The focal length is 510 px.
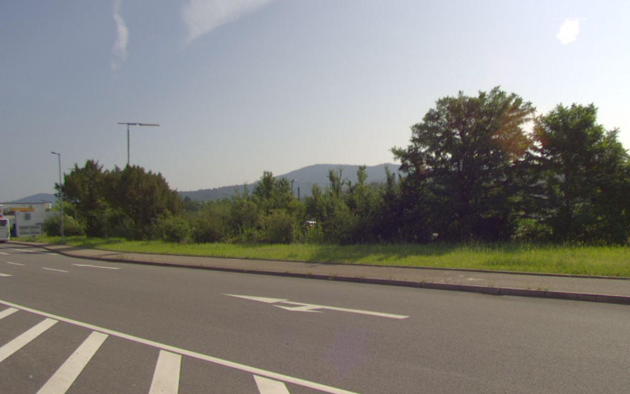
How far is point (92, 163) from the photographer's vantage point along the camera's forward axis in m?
54.1

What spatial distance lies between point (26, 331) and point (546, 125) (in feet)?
64.0

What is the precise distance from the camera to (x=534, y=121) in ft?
72.0

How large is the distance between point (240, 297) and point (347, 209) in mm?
17477

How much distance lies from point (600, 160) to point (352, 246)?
36.9ft

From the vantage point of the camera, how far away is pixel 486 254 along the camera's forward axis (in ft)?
52.5

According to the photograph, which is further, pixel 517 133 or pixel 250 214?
pixel 250 214

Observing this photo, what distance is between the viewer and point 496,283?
11031mm

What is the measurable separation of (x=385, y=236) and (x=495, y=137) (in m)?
7.47

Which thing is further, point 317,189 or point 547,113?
point 317,189

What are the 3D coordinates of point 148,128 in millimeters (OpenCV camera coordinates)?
(-14989, -6034, 48943)

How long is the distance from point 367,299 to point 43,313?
20.1 feet

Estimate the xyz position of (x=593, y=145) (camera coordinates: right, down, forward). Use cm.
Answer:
(1130, -206, 1965)

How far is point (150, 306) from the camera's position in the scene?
1052cm

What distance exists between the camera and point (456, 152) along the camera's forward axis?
20.7 meters

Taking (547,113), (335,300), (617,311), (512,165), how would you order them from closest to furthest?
(617,311)
(335,300)
(547,113)
(512,165)

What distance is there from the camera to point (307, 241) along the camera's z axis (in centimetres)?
2681

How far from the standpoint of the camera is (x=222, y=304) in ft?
34.3

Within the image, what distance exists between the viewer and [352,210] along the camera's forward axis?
87.6 ft

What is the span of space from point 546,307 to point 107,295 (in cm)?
979

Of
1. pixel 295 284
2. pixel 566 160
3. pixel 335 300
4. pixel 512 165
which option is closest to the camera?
pixel 335 300

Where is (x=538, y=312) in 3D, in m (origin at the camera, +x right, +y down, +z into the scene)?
(3.80, 1.91, 8.23)

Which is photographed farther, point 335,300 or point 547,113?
point 547,113
